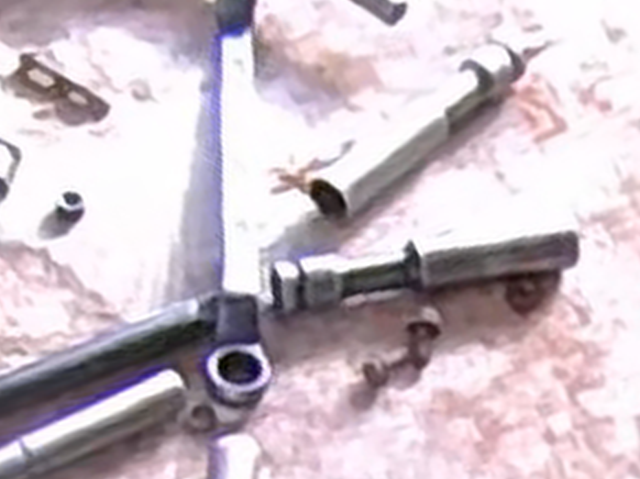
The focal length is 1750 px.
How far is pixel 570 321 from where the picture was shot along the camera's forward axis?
2.432 feet

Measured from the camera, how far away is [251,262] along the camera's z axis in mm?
731

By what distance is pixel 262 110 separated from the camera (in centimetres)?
80.5

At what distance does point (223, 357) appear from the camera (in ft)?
2.286

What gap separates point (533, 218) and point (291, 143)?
0.370ft

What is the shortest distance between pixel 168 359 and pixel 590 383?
0.563 feet

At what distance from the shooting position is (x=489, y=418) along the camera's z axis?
2.302 feet

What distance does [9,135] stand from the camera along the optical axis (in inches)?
30.81

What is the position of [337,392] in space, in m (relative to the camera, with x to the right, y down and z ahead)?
(0.007, 0.061, 0.702)

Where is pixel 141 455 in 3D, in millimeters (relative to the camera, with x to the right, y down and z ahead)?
(-69, 85, 679)

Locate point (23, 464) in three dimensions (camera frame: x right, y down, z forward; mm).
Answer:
(-112, 85, 652)

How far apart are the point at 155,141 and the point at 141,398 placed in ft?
0.495

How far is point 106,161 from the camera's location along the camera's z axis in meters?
0.777

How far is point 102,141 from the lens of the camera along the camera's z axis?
785 millimetres

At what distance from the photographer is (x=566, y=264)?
0.747m
